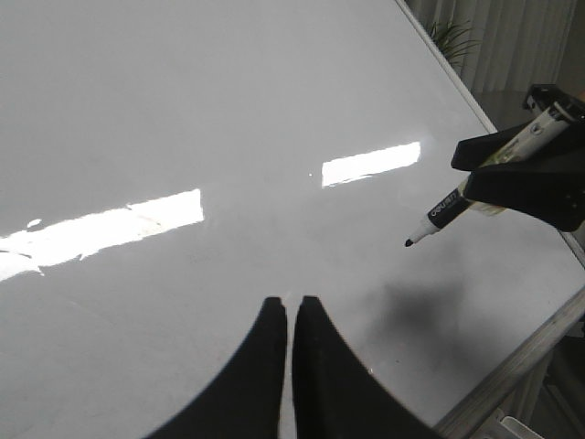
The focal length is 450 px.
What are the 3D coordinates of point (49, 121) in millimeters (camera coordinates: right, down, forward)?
(-148, -49, 277)

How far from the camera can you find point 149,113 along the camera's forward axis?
31.7cm

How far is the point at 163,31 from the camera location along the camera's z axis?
0.360 meters

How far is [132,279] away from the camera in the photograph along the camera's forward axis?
0.261 metres

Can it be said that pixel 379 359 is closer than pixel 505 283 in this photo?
Yes

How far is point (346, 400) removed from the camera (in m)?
0.070

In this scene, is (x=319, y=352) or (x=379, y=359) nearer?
(x=319, y=352)

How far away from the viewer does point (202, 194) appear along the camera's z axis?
31.0 centimetres

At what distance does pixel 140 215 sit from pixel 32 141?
0.243 feet

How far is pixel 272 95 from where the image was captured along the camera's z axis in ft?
1.291

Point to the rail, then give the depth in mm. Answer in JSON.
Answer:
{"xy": [512, 367], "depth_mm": 382}

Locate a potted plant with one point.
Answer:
(452, 37)

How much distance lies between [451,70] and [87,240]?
0.508 metres

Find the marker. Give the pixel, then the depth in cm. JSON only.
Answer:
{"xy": [448, 208], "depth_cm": 29.7}

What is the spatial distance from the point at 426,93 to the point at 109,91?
0.370 metres

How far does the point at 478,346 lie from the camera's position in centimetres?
37.8

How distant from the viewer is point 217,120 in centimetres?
34.7

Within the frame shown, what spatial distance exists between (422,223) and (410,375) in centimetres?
11.0

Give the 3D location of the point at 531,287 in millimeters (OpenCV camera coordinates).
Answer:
(241, 88, 460)

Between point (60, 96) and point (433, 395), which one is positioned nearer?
point (60, 96)
